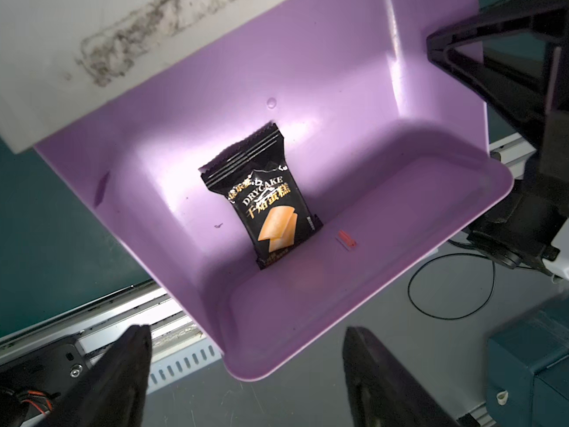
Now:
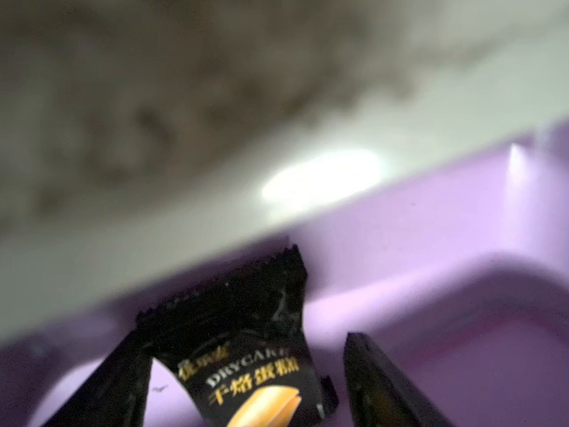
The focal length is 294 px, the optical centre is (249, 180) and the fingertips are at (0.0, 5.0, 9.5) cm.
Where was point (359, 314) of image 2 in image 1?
[321, 174]
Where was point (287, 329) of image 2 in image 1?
[279, 168]
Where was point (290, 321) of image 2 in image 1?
[280, 164]
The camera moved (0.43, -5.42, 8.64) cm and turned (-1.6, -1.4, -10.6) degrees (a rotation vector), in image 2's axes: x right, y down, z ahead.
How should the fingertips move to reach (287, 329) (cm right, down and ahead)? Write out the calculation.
In image 1: (279, 168)
Lens distortion: small
Without the rotation = (279, 168) rotated by (1.6, 1.4, 10.6) degrees = (289, 166)
Parallax in y = 166 − 329 = -163 px
Pixels from centre = 166 − 180 = -14 px
Depth = (focal length × move down − pixels from centre × move ahead) / parallax = (294 × (-5.42) − (-14) × 8.64) / (-163) = (-1593.48 − (-120.96)) / (-163) = -1472.52 / (-163) = 9.0 cm
Right of the camera ≈ 1.2 cm
Down from the camera ≈ 4.3 cm
From the fingertips = (right, down, depth) − fingertips = (1.2, 4.3, 9.0) − (0.0, 5.0, 9.5) = (1.2, -0.7, -0.5) cm
Between the fingers? yes
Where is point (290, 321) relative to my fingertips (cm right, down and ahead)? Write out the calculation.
In image 1: (280, 164)
Lens distortion: small
Without the rotation = (280, 164) rotated by (1.6, 1.4, 10.6) degrees = (290, 162)
Parallax in y = 162 − 321 = -159 px
Pixels from centre = 162 − 180 = -18 px
Depth = (focal length × move down − pixels from centre × move ahead) / parallax = (294 × (-5.42) − (-18) × 8.64) / (-159) = (-1593.48 − (-155.52)) / (-159) = -1437.96 / (-159) = 9.0 cm
Right of the camera ≈ 1.3 cm
Down from the camera ≈ 4.0 cm
From the fingertips = (right, down, depth) − fingertips = (1.3, 4.0, 9.0) − (0.0, 5.0, 9.5) = (1.3, -1.0, -0.5) cm
Between the fingers? maybe
